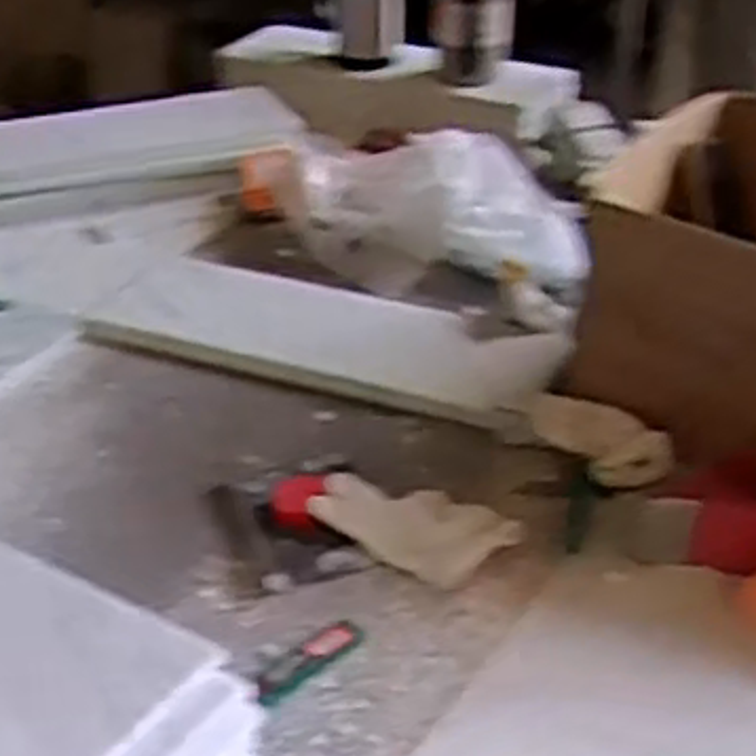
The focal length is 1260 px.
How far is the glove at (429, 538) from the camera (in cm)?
98.4
